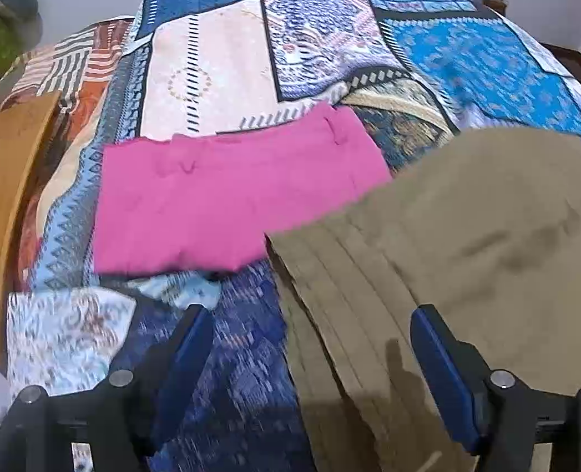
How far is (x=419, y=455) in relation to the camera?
0.114 metres

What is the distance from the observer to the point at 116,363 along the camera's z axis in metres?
0.204

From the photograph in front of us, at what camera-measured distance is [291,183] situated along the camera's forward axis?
285 millimetres

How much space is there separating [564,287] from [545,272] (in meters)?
0.018

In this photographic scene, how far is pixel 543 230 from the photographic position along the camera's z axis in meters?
0.175

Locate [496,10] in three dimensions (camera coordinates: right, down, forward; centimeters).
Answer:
(56.8, -63.0, 66.5)

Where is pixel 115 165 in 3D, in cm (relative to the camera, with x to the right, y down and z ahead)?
(-19.0, -7.5, 32.9)

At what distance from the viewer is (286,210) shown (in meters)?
0.264

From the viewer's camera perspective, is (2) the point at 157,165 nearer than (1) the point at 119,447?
No

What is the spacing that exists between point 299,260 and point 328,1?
0.433 metres

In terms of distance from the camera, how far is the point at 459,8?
43.0 cm

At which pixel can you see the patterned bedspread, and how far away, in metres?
(254, 54), 0.398 metres

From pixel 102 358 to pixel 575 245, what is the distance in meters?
0.346

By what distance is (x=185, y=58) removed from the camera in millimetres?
390

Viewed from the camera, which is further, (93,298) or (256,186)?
(256,186)

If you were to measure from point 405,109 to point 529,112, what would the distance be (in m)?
0.177

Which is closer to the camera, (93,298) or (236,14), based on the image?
(93,298)

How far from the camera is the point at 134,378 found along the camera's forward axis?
7.2 centimetres
